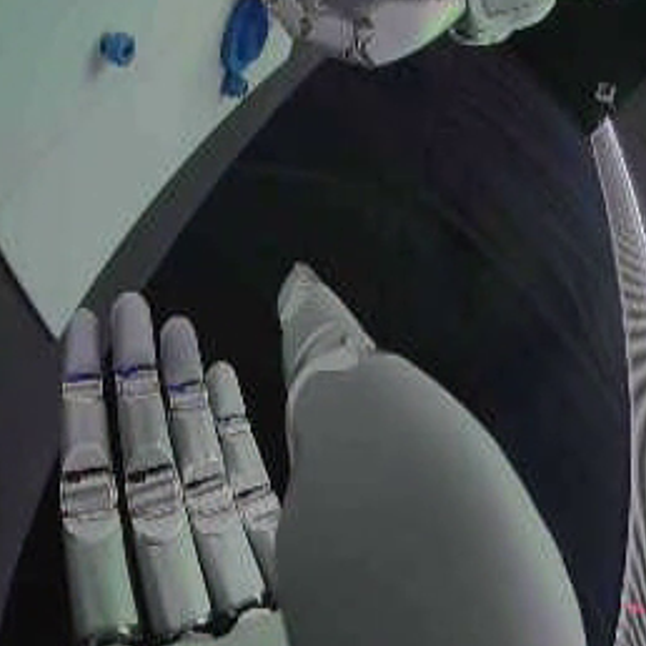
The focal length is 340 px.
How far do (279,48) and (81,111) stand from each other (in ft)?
0.961

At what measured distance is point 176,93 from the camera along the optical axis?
22.8 cm

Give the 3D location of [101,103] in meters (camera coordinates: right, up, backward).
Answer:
(-0.122, 0.104, -0.156)

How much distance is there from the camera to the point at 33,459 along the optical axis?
0.699ft

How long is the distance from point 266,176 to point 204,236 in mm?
122

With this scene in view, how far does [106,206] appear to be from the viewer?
0.682ft

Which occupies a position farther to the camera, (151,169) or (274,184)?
(274,184)

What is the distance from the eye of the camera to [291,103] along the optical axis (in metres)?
0.532

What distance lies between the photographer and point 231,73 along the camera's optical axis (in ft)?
0.916

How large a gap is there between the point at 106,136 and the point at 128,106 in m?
0.021

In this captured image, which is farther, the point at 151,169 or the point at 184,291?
the point at 184,291

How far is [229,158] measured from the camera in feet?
1.408

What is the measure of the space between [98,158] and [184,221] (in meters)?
0.201

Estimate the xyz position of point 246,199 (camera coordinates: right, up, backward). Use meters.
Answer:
(-0.098, 0.132, -0.432)

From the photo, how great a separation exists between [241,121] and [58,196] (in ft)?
0.962

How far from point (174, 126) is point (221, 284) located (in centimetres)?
16.3

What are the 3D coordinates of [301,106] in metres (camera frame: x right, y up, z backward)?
(-0.036, 0.294, -0.539)

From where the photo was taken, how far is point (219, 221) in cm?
40.5

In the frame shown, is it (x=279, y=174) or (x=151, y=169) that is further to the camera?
(x=279, y=174)

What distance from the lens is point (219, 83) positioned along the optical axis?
284 millimetres

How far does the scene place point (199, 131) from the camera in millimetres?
294
